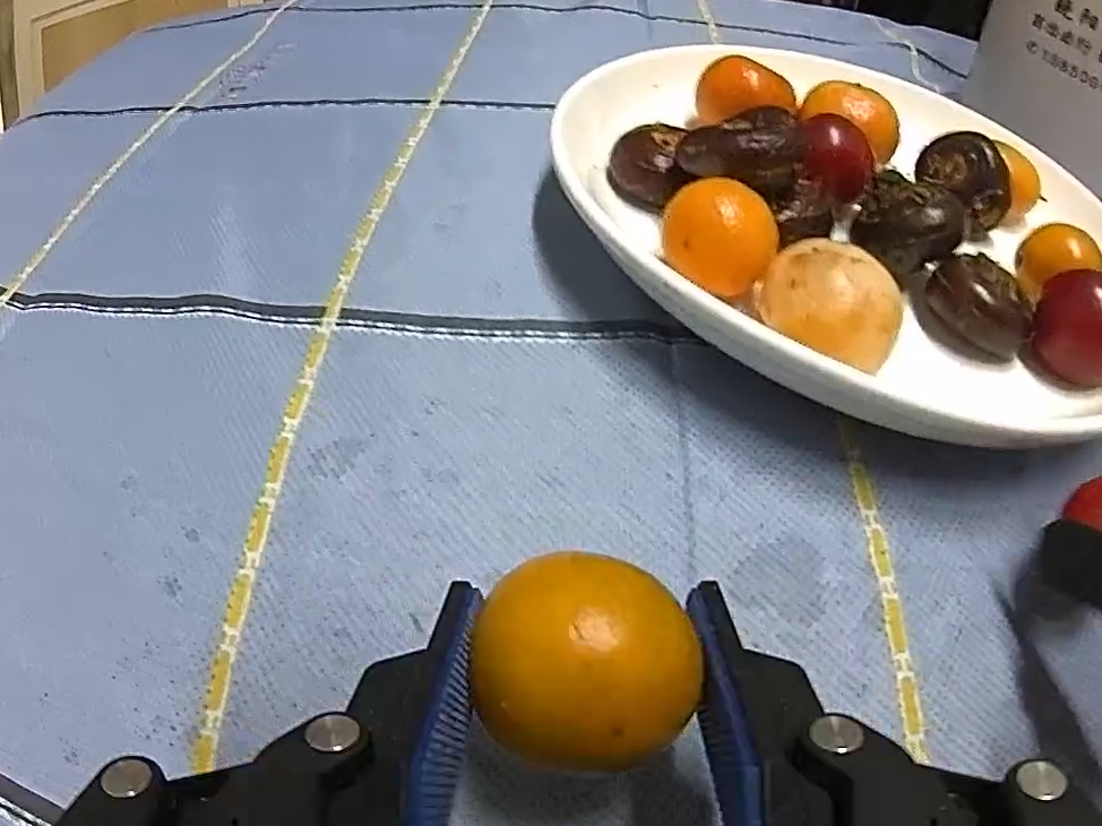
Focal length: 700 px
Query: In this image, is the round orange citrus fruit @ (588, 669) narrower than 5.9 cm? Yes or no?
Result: Yes.
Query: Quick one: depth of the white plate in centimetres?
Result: 15.0
